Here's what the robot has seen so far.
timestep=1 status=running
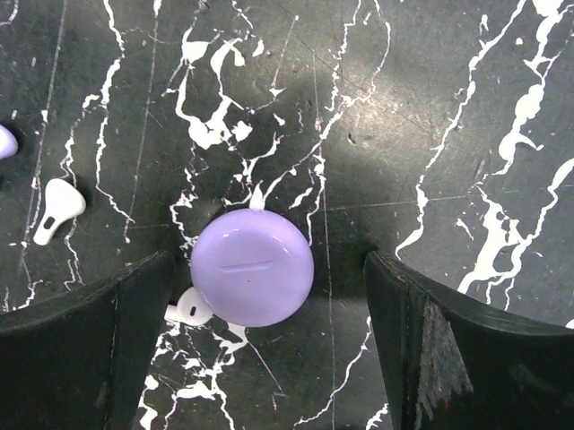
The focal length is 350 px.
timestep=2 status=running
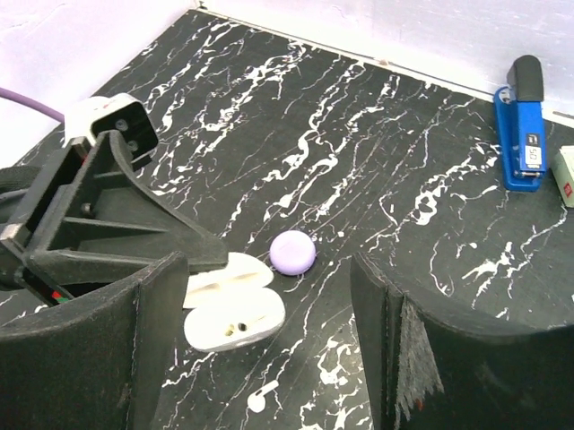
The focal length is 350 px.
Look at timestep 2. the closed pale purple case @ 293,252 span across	5.1 cm
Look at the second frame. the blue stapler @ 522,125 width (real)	5.6 cm
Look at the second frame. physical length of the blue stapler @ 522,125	15.1 cm
